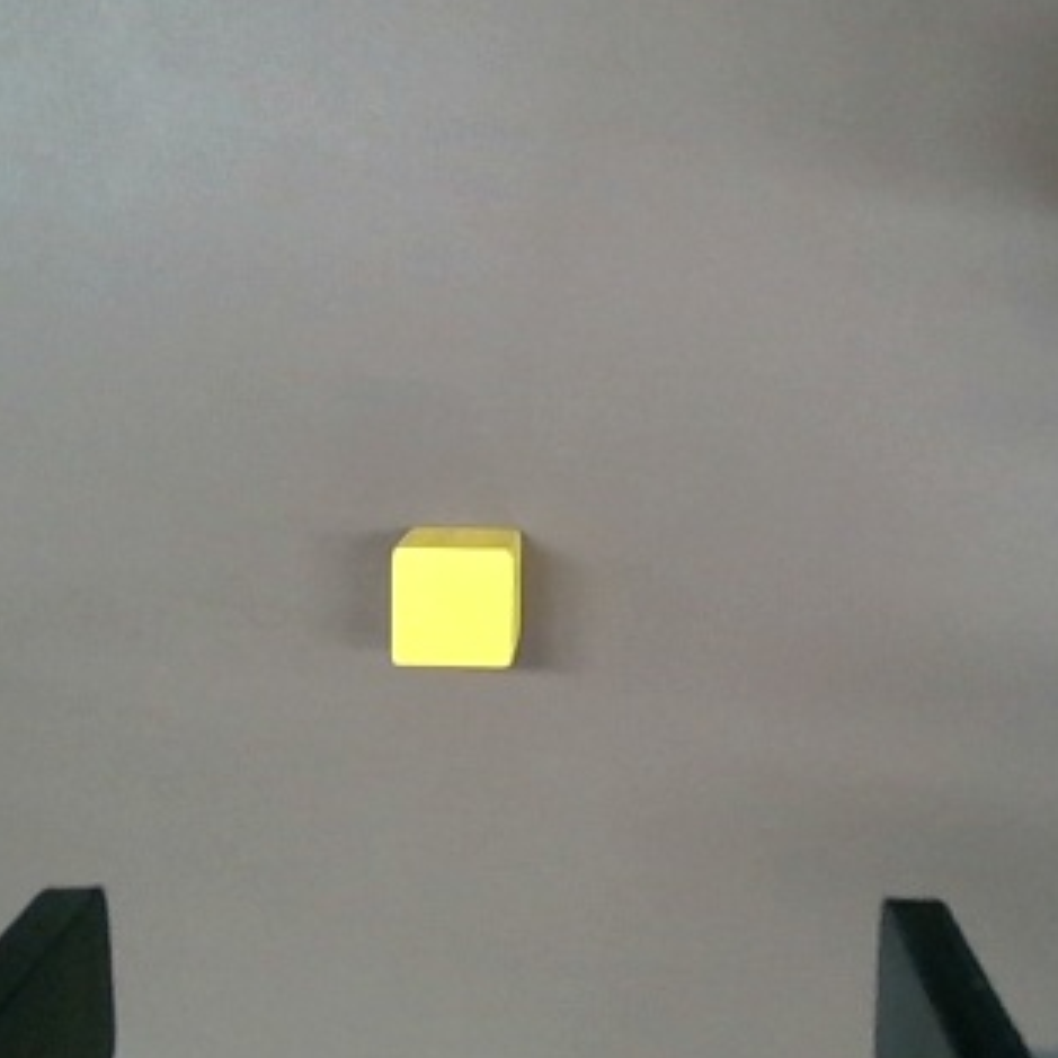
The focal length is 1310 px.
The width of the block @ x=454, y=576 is 5.1 centimetres.
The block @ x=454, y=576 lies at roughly 53.0 centimetres from the camera.
